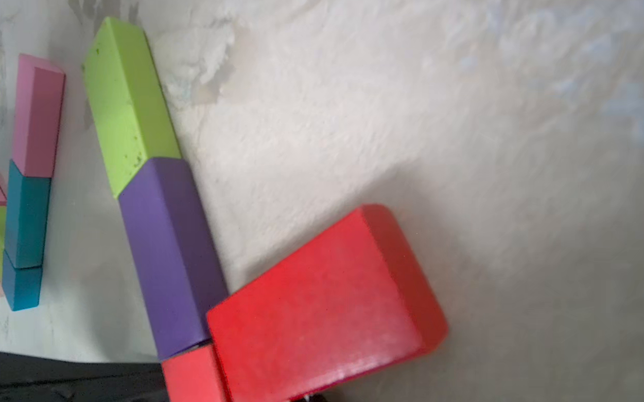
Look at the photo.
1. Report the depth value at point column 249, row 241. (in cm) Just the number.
11.1
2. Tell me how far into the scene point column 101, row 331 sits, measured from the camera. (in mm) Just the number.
177
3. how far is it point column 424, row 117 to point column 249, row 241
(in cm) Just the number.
6.3
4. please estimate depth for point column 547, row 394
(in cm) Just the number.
6.6
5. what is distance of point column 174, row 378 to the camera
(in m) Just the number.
0.111
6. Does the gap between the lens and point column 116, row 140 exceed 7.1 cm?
Yes
